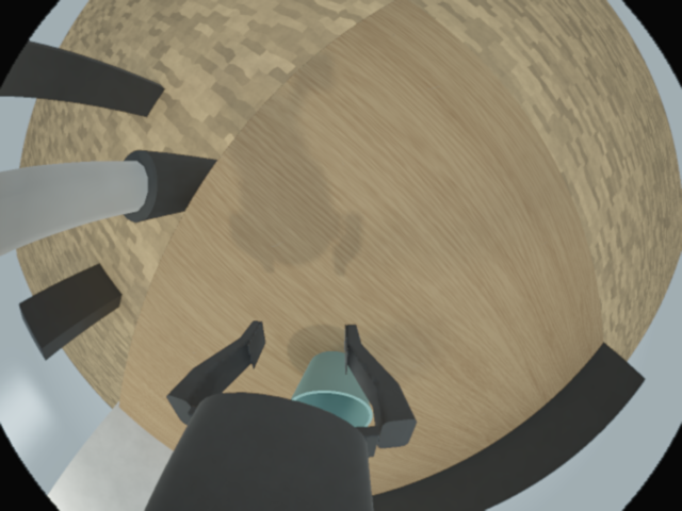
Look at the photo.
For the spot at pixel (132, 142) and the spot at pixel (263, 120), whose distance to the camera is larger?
The spot at pixel (132, 142).
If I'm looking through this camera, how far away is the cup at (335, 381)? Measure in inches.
Around 8.0 inches.
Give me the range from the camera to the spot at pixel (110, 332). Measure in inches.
Around 51.7 inches.
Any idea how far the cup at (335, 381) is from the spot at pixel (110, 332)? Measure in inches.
Around 95.3 inches.
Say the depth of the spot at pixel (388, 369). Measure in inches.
Around 10.7 inches.
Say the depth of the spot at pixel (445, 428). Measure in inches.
Around 12.4 inches.
